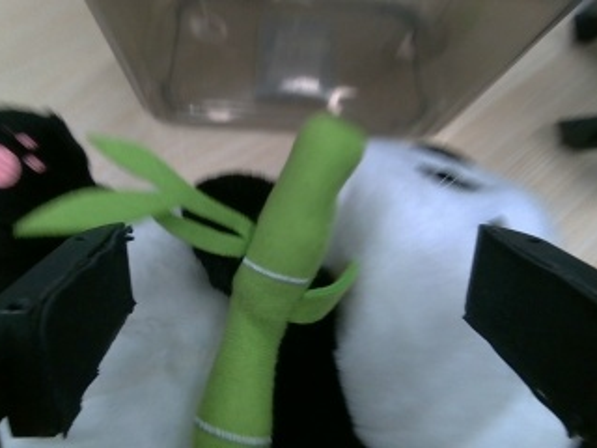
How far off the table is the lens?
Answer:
21 cm
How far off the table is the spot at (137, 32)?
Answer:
7 cm
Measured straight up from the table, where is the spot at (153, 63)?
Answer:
5 cm
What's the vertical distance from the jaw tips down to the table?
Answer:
11 cm
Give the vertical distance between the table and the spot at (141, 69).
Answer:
5 cm
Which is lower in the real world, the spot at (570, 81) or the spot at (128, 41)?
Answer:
The spot at (570, 81)
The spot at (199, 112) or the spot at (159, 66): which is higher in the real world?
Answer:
The spot at (159, 66)
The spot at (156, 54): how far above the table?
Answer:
5 cm
